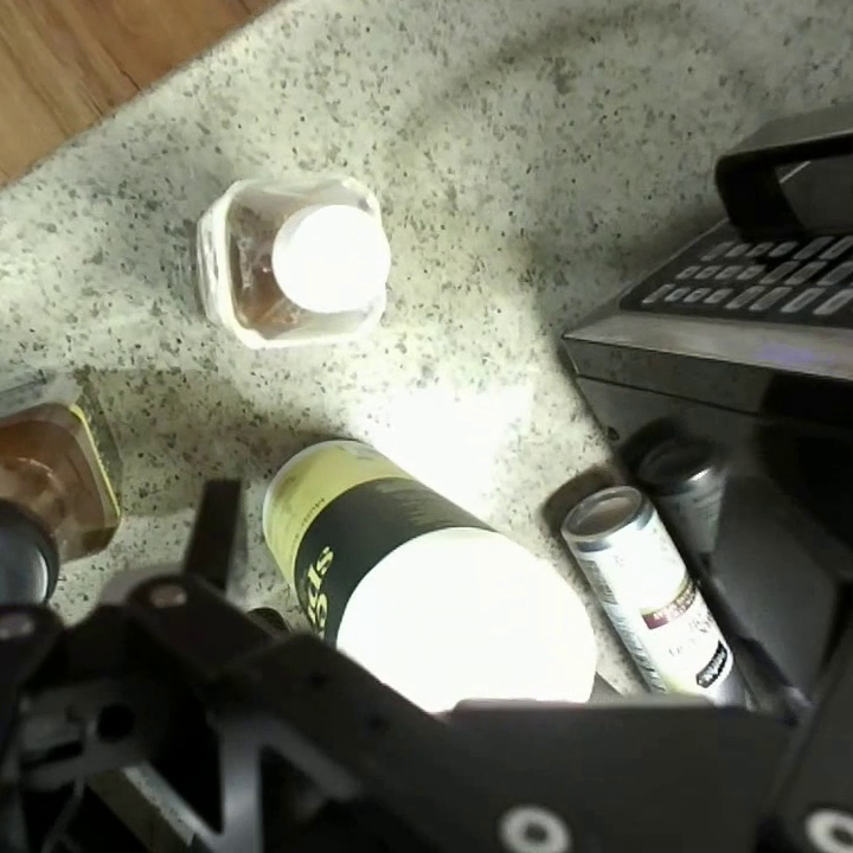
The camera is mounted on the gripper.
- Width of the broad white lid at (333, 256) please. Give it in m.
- ~0.03 metres
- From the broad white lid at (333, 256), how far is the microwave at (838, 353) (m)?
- ~0.18 metres
